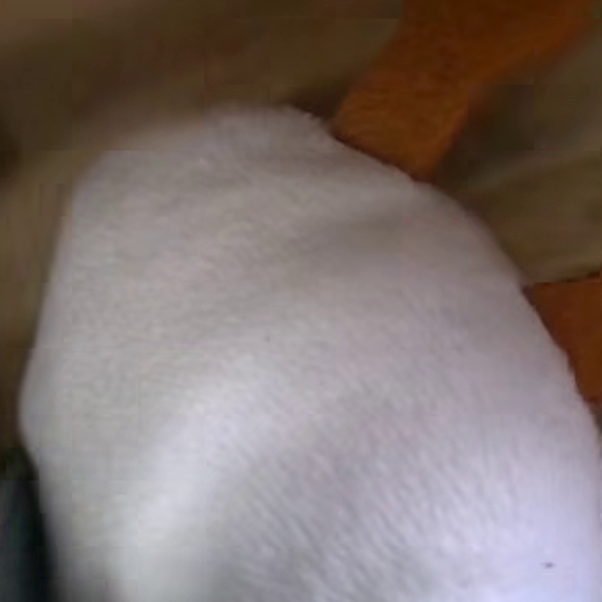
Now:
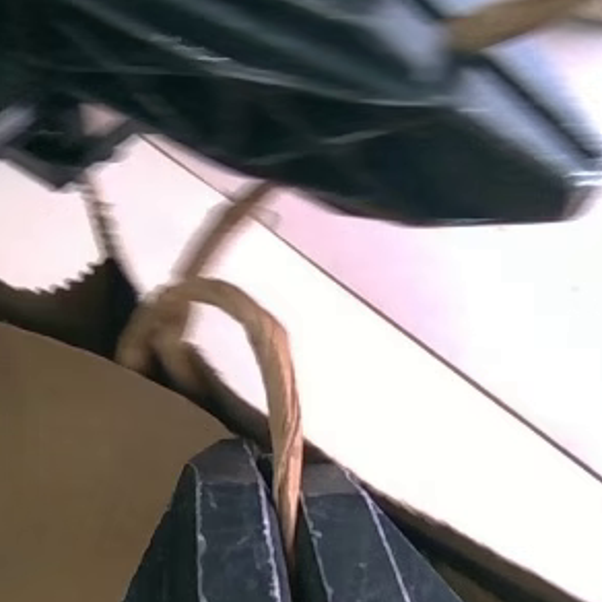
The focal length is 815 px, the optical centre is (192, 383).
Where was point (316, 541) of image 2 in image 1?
on the gripper
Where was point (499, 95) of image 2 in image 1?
moved
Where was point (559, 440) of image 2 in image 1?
out of view
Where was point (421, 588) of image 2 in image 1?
on the gripper
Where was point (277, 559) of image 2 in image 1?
on the gripper
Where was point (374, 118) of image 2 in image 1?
moved
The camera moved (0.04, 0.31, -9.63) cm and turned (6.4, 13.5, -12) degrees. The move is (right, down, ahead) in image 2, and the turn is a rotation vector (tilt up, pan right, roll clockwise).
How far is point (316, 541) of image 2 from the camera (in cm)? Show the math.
Same point in image 1: it moves with the camera, so can't triangulate
Depth by eye ≈ 7.3 cm
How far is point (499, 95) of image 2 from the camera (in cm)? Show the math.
Same point in image 1: it moved, so can't triangulate
Depth by eye ≈ 8.7 cm
